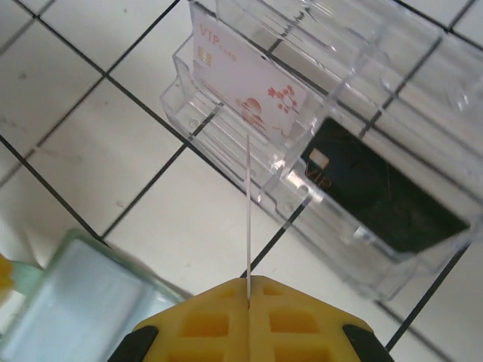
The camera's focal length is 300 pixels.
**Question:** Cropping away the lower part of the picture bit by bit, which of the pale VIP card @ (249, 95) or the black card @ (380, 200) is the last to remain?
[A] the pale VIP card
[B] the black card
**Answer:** [A] the pale VIP card

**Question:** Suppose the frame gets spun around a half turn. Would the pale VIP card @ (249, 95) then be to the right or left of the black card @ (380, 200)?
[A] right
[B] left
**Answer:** [A] right

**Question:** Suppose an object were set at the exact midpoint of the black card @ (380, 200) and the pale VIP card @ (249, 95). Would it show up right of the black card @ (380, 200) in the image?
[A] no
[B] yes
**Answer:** [A] no

